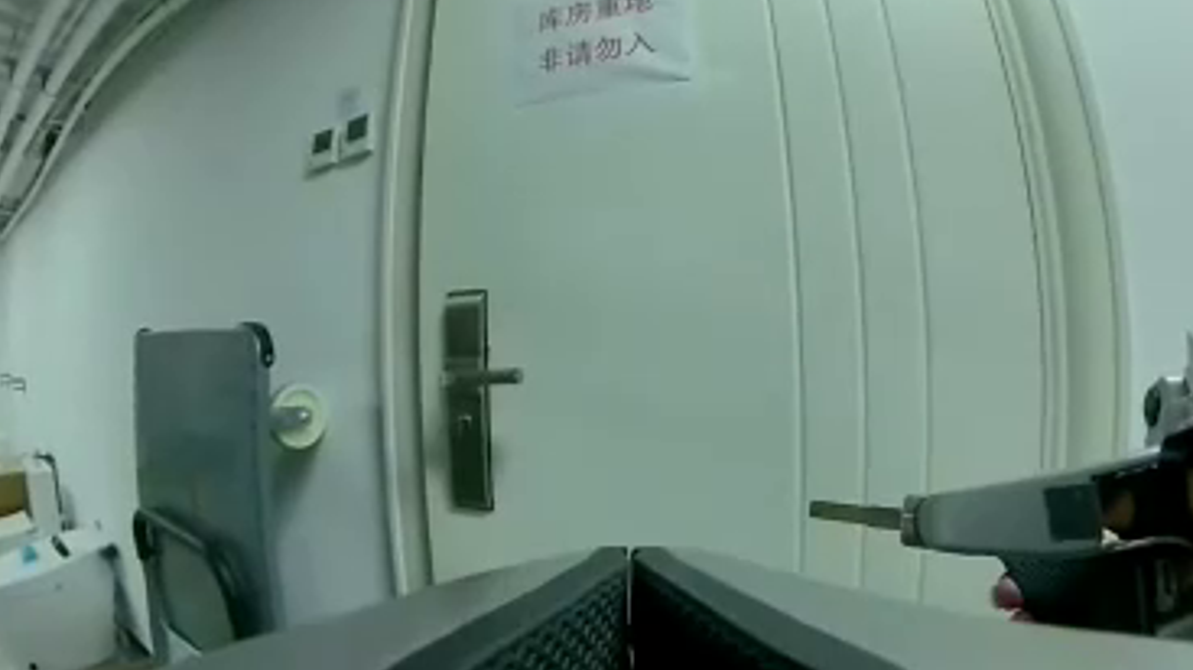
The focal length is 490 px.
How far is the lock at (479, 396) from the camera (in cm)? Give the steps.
Real size ≈ 33.5 cm
Edges: (479, 291), (479, 512)
Apparent size = 512 - 291 = 221 px
Distance from the camera = focal length × real size / apparent size = 490 × 33.5 / 221 = 74.3 cm
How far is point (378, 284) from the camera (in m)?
0.827
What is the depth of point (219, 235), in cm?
107.2
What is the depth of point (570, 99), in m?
0.693
